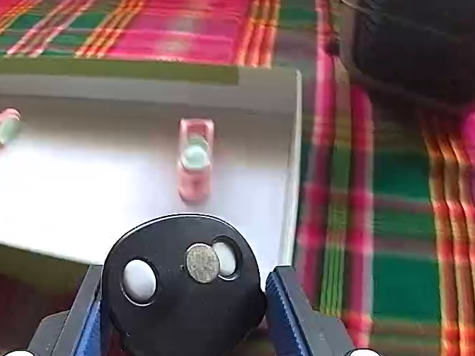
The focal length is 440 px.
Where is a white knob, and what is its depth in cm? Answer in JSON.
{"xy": [139, 283], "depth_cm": 10.8}
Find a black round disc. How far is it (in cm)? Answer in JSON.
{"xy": [190, 321], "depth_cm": 10.8}
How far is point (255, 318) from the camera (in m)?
0.114
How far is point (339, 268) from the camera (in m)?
0.200
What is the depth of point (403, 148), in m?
0.251
